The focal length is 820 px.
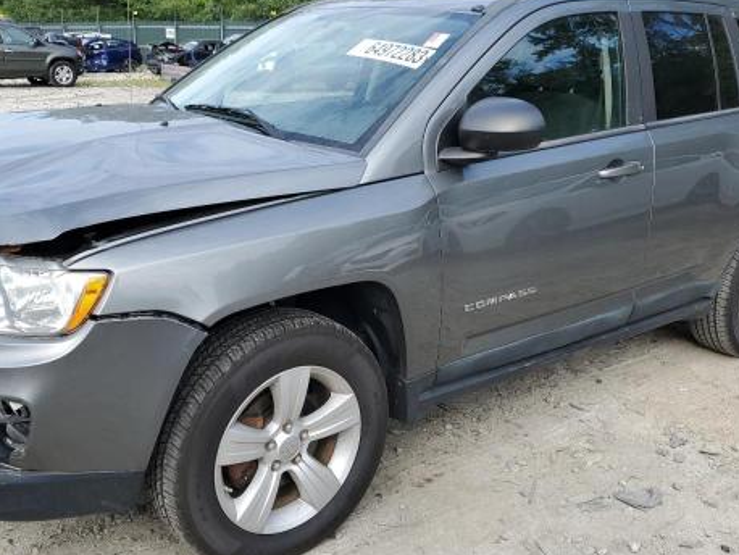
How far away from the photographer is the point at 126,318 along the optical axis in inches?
83.5

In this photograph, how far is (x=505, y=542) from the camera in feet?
9.25

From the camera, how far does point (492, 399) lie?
3859mm

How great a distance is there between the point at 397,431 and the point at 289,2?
121ft

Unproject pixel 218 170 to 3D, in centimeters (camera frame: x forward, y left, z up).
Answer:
(242, 45, 32)

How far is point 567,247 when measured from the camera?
10.4 feet

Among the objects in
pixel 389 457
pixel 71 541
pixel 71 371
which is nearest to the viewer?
pixel 71 371

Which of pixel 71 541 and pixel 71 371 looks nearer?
pixel 71 371

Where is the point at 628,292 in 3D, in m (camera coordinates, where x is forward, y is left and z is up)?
(3.58, -1.11, -0.06)

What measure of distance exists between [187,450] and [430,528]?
39.2 inches

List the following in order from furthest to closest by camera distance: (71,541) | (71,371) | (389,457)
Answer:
(389,457), (71,541), (71,371)

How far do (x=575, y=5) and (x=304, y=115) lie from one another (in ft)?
3.90

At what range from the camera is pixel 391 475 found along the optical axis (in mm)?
3187

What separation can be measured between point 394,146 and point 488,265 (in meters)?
0.56

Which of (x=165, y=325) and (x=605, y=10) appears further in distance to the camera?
(x=605, y=10)

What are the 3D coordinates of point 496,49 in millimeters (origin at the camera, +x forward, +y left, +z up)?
(2954, -453, 819)

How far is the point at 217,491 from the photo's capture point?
241 centimetres

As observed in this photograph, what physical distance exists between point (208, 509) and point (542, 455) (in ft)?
5.03

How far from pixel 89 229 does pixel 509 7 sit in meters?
1.78

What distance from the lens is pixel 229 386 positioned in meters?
2.32

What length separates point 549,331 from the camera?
130 inches

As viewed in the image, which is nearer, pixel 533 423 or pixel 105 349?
pixel 105 349

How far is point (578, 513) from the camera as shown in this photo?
301cm
